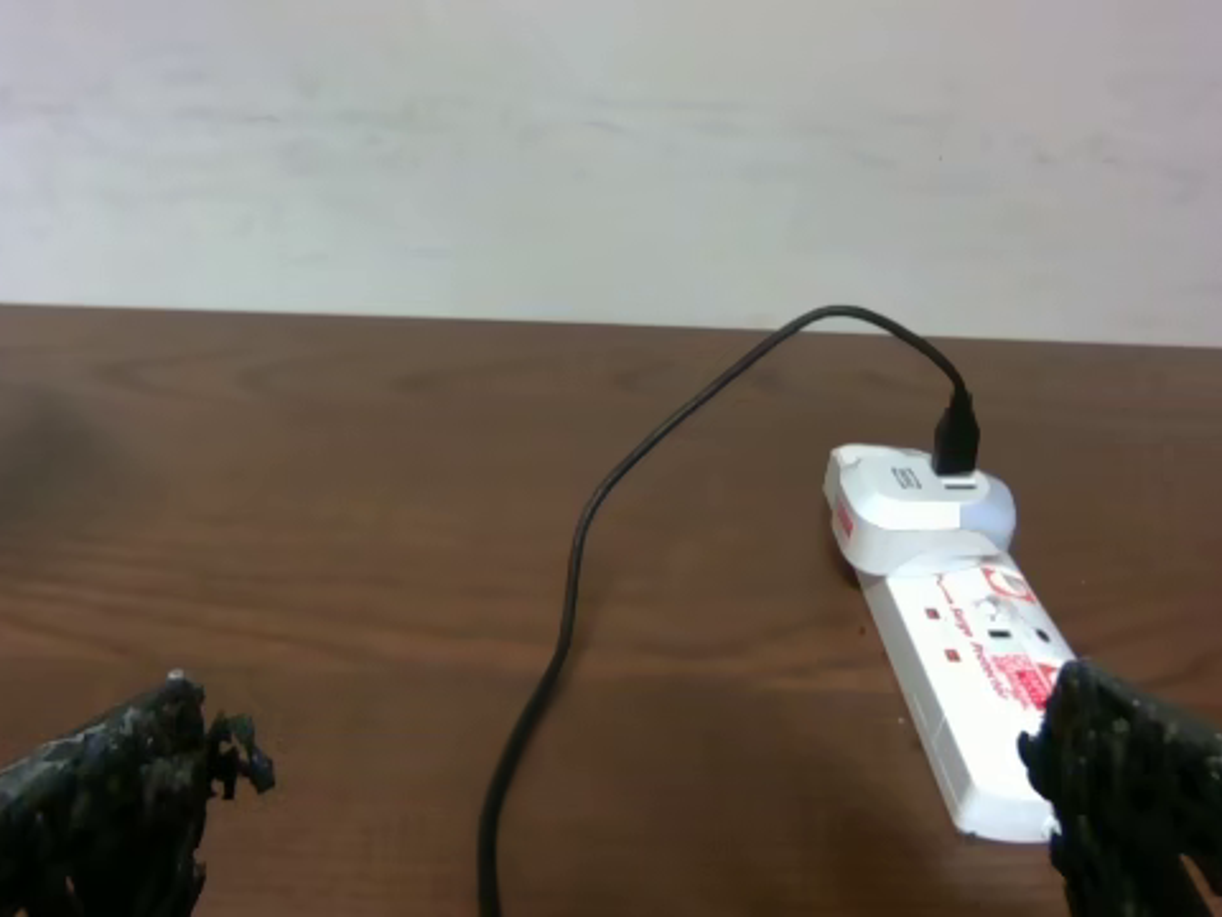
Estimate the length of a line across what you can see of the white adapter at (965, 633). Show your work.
Physical size ~ 6.5 cm
Edges: (891, 665), (1036, 604)
Apparent size = sqrt((1036 - 891)**2 + (665 - 604)**2) = 157 px
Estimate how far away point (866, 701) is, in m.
0.318
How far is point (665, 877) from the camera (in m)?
0.256
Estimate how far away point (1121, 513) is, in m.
0.433
